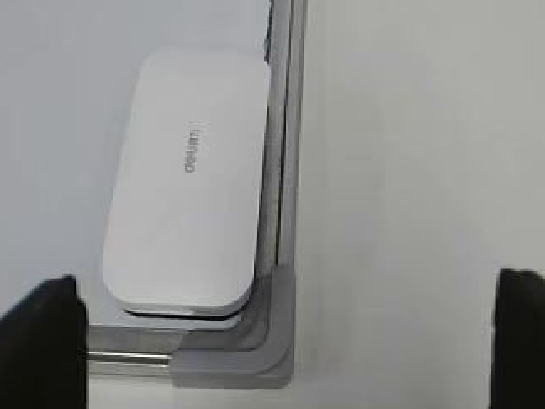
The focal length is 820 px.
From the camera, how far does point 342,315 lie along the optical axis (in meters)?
0.346

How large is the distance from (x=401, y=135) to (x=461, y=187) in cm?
3.9

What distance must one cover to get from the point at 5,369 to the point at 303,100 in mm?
324

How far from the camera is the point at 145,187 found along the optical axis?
0.348m

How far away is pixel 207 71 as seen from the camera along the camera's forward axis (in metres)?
0.388

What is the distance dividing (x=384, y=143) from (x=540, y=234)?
0.271ft

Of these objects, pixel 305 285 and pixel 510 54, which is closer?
pixel 305 285

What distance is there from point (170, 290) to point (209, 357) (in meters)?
0.030

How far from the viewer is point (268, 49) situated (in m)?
0.418

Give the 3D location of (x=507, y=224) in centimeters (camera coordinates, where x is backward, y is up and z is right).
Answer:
(-37.1, -0.9, 10.6)

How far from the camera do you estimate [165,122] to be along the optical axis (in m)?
0.369

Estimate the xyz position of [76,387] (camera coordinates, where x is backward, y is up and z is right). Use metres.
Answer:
(-0.116, -0.025, -0.027)

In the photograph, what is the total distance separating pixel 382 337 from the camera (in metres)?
0.341

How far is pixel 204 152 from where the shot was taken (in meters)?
0.360

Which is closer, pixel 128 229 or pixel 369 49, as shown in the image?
pixel 128 229

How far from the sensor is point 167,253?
32.9 cm

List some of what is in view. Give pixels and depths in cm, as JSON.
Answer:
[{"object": "white table", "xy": [544, 86], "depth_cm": 41.4}]
